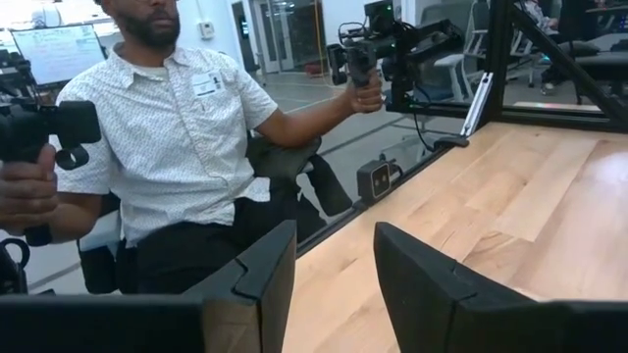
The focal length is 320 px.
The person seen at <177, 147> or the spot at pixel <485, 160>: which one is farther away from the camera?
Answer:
the person seen at <177, 147>
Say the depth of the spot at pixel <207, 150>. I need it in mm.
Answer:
~758 mm
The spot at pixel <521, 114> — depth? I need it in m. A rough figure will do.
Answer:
~0.67 m
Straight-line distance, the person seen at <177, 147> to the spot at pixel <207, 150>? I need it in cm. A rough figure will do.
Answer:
~7 cm
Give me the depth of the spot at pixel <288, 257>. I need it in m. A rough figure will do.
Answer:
~0.08 m
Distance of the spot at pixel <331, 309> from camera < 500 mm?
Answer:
yes
